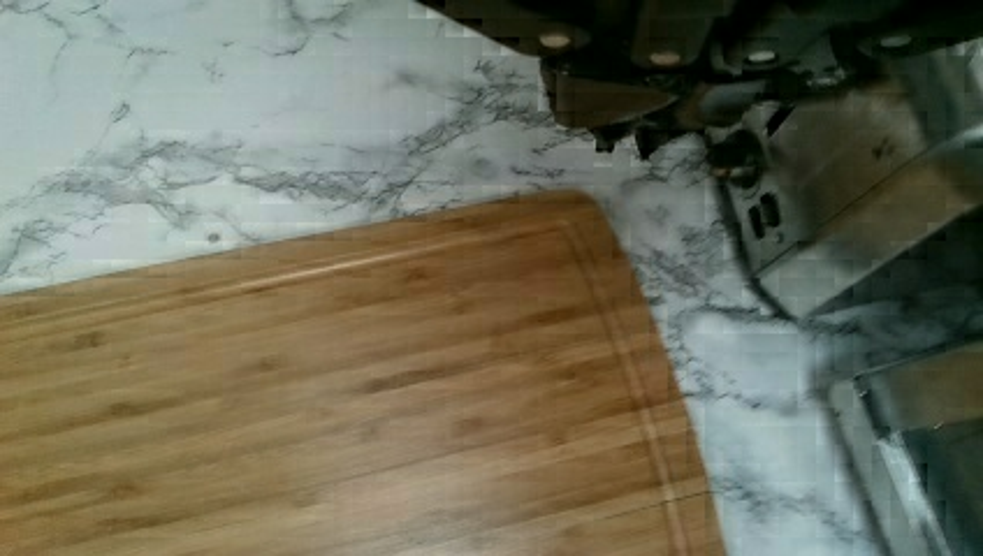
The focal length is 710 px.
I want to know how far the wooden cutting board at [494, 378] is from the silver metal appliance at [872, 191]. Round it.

In the real scene, the wooden cutting board at [494, 378] and the silver metal appliance at [872, 191] are separated by 19 centimeters, point to point.

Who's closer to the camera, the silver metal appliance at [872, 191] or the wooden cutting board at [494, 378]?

Between the silver metal appliance at [872, 191] and the wooden cutting board at [494, 378], the one more in the foreground is the silver metal appliance.

